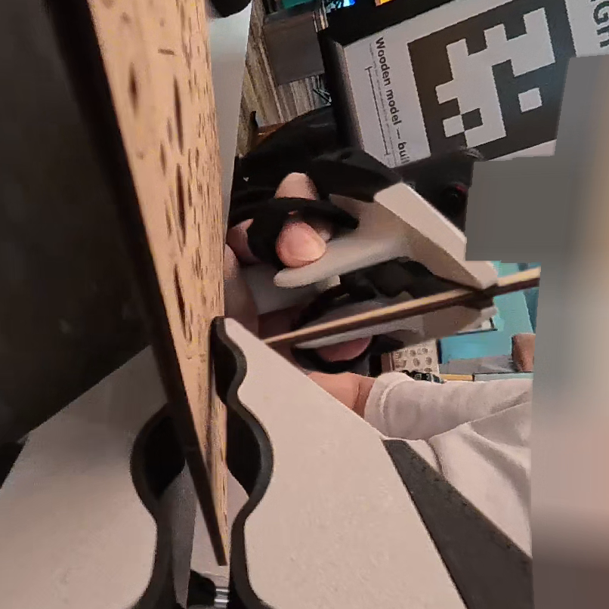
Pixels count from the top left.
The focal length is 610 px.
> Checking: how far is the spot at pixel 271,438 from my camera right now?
Approximately 9.5cm.
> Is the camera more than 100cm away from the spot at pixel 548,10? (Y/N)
N
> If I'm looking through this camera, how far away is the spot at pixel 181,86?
10.3cm or so.
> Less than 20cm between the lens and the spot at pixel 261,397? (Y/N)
Y
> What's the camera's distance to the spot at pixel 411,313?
I'd estimate 19.6cm.
